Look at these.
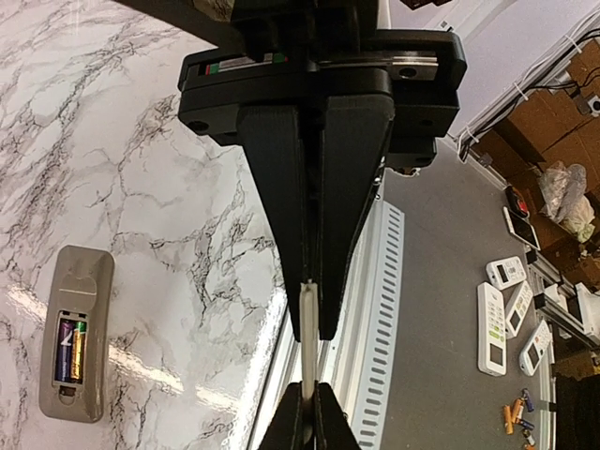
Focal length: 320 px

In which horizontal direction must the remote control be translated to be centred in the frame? Left
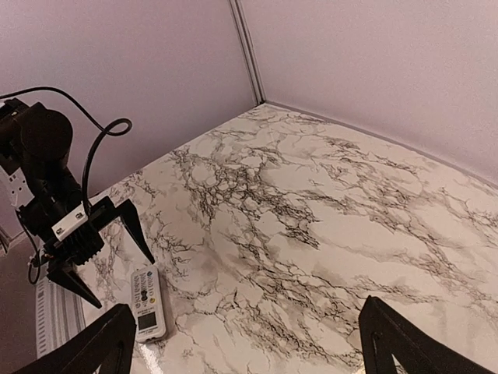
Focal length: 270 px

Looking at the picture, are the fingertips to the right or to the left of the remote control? Right
